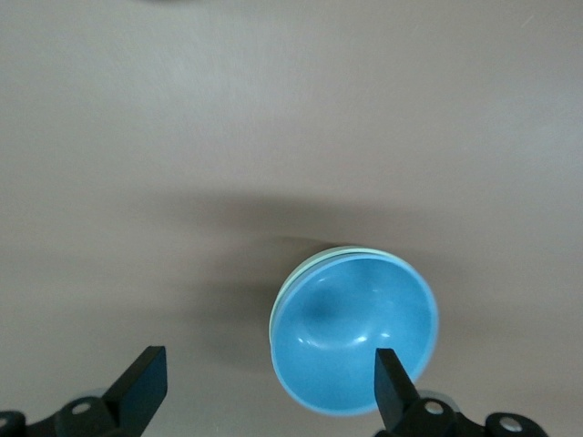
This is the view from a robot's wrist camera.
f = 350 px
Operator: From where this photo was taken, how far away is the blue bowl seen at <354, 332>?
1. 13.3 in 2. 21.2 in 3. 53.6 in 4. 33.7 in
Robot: 1. 13.3 in
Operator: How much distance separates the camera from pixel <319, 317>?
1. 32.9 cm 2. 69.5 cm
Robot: 1. 32.9 cm
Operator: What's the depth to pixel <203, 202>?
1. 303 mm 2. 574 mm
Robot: 1. 303 mm
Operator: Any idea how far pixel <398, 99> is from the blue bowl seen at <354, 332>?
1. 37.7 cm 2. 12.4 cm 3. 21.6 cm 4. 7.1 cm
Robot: 3. 21.6 cm
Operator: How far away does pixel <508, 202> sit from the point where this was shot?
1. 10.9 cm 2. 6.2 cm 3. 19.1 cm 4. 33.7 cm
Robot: 4. 33.7 cm
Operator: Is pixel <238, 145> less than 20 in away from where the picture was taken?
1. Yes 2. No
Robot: 1. Yes
